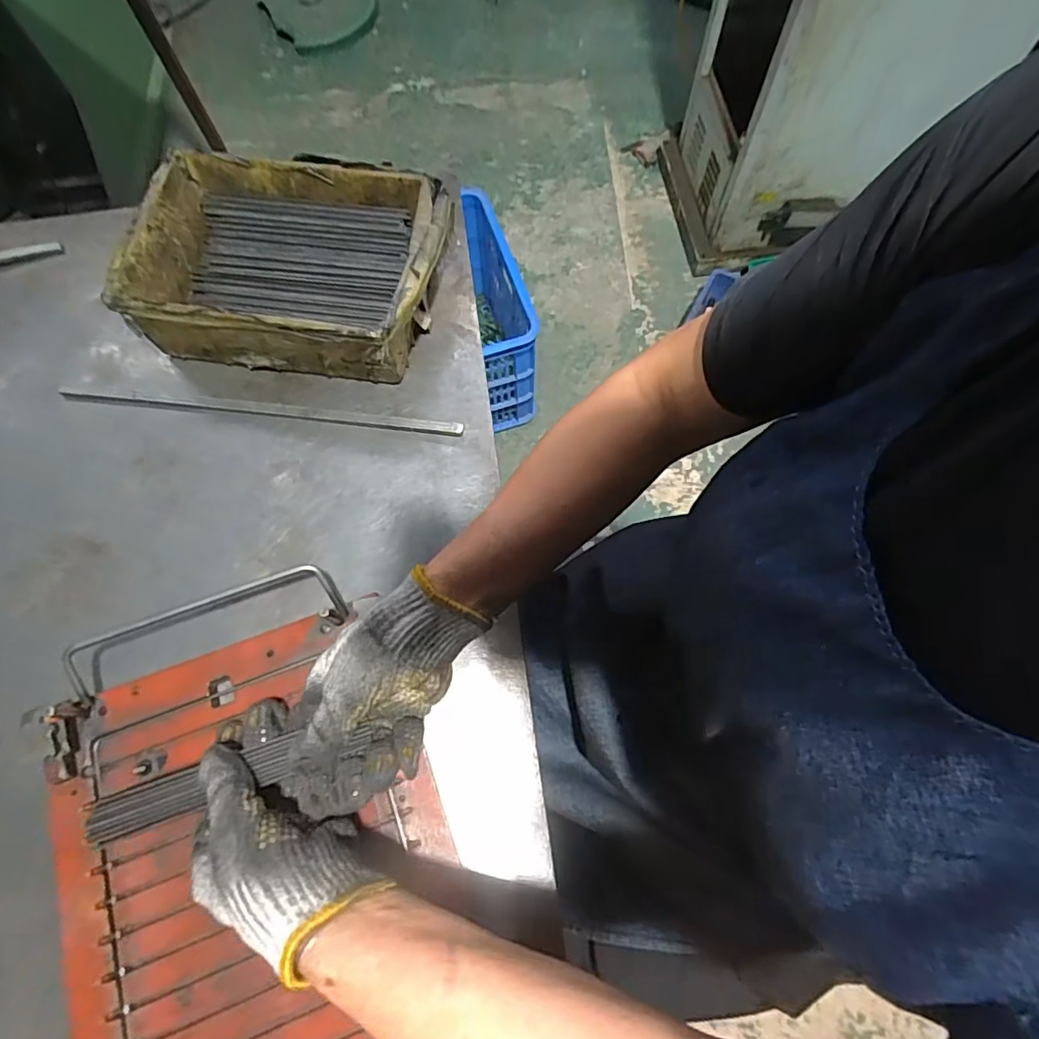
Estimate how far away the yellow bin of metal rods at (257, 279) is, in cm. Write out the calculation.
Edges: (120, 244), (434, 282)
Physical size ≈ 28.1 cm
Size in pixels = sqrt((434 - 120)^2 + (282 - 244)^2) = 316 px
Focal length ≈ 550 px
Depth = focal length * physical size / size in pixels = 550 * 28.1 / 316 = 48.9 cm
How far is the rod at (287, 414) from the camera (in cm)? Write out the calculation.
Edges: (58, 391), (465, 429)
Physical size ≈ 35.6 cm
Size in pixels = sqrt((465 - 58)^2 + (429 - 391)^2) = 409 px
Depth = focal length * physical size / size in pixels = 550 * 35.6 / 409 = 47.9 cm
